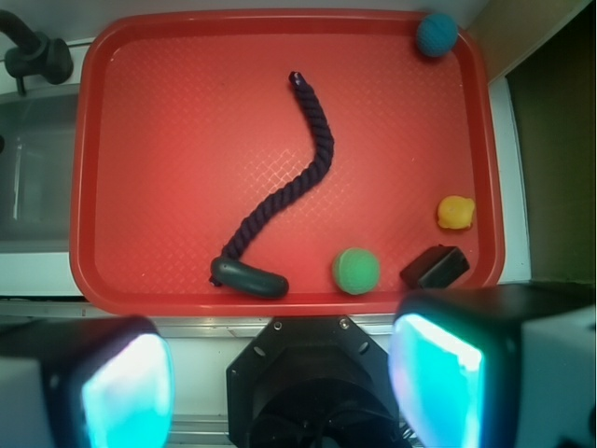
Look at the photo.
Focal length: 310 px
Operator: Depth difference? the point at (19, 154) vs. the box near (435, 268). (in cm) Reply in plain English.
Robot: Looks like 5.4cm.
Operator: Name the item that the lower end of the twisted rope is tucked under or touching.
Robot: A dark, rounded, elongated object.
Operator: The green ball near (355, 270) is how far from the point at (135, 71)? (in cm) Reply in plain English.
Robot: 29.5cm
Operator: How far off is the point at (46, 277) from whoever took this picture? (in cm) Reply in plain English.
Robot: Around 29.0cm.
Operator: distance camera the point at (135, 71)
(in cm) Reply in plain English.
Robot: I'd say 30.6cm.
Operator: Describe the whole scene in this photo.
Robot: A red tray sits on a light surface beside a sink with a dark faucet, seen from above. On it are a dark twisted rope, a dark elongated object, a green ball, a blue ball, a small yellow item and a small black block-like object. Parts of a black gripper with glowing blue-green pads show along the bottom edge.
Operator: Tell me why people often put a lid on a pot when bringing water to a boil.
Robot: A lid traps heat and steam, so the water boils faster and uses less energy.
